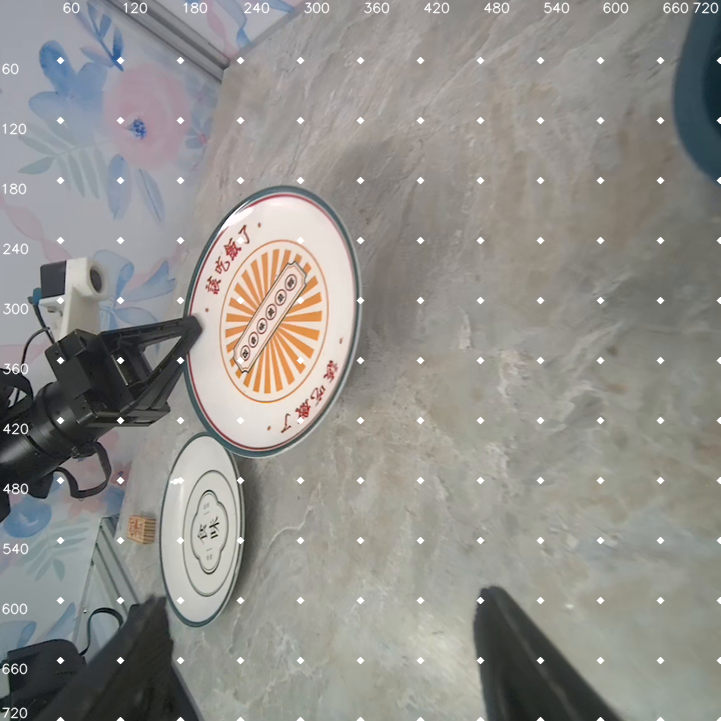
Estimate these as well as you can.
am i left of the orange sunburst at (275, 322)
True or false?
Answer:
False
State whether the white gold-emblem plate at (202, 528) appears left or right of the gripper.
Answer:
Left
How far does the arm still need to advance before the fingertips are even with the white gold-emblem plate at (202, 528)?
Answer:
Approx. 0.283 meters
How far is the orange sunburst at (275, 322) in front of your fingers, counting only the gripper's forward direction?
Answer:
Approx. 0.230 meters
